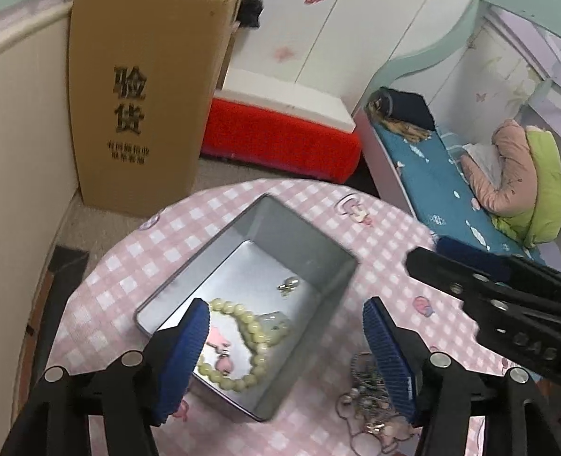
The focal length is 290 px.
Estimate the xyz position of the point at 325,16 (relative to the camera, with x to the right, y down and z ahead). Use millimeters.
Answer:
(207, -1023, 1122)

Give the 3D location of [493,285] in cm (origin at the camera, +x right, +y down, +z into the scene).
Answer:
(10.2, 2.8, 11.0)

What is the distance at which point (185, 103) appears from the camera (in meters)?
0.733

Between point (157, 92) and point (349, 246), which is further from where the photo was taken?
point (157, 92)

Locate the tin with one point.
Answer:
(336, 290)

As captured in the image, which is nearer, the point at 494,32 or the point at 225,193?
the point at 225,193

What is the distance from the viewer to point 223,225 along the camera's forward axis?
284mm

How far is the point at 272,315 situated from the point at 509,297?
183mm

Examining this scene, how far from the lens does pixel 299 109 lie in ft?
3.987

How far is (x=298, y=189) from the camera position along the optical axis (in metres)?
0.355

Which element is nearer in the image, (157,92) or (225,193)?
(225,193)

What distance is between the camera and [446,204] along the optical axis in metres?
1.099

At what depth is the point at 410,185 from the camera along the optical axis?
1.077 m

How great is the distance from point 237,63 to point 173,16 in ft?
2.797

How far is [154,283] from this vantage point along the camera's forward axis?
222 millimetres

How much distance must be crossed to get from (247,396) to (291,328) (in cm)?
7.1

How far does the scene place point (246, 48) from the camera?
124.1cm

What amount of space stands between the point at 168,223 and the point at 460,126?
1.997 m
